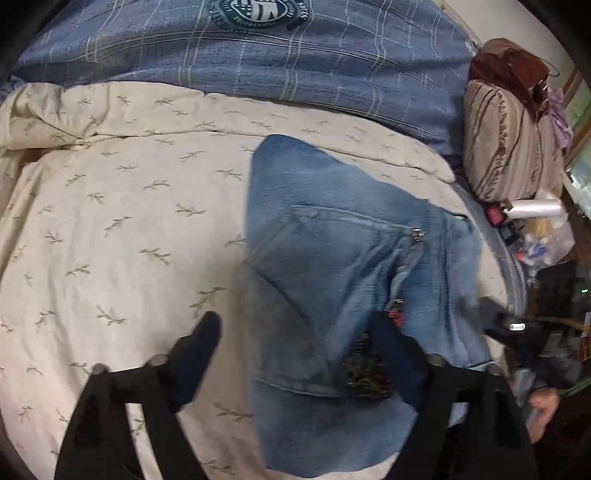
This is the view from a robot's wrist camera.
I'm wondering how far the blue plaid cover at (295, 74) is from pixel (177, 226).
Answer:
11.5 inches.
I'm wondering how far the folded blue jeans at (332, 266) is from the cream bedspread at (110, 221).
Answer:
7.0 inches.
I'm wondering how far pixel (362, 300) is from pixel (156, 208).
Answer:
6.6 inches.
